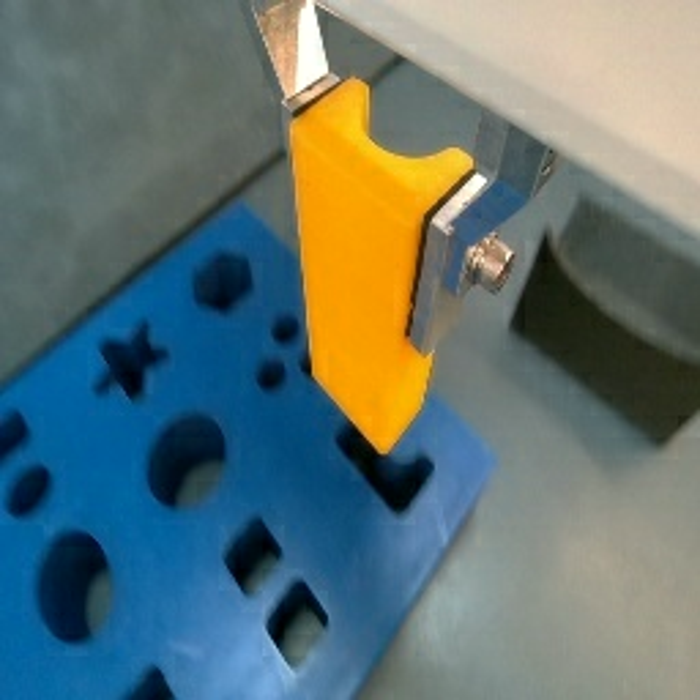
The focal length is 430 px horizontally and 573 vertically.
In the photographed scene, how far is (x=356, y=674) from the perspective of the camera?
0.617 ft

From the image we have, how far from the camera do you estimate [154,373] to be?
25.8 cm

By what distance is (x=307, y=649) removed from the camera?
0.761ft

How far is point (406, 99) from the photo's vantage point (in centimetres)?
47.7

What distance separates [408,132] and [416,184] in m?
0.37

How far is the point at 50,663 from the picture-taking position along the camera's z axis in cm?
19.0

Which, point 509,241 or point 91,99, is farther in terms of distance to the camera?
point 509,241

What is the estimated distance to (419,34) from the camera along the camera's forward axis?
0.254ft

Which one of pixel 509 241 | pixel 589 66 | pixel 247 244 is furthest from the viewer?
pixel 509 241

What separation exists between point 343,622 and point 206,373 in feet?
0.43

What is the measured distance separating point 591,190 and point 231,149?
13.71 inches

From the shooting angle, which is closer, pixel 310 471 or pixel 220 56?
pixel 310 471

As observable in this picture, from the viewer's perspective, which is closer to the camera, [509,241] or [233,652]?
[233,652]

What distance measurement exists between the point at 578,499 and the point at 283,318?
0.21 meters

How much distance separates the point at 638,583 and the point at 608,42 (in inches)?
10.70

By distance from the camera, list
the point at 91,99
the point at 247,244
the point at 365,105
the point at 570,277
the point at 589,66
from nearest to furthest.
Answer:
the point at 589,66 → the point at 365,105 → the point at 570,277 → the point at 247,244 → the point at 91,99

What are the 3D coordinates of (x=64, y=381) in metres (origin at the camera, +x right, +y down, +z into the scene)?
(-0.167, 0.013, 0.256)

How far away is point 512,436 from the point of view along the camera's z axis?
0.962 ft

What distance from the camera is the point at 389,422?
6.53 inches

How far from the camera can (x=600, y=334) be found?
11.08 inches

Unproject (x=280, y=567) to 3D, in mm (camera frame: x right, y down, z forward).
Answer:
(-30, 78, 208)

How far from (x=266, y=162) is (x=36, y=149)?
0.19m

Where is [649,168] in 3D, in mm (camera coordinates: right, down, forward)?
(46, -21, 63)
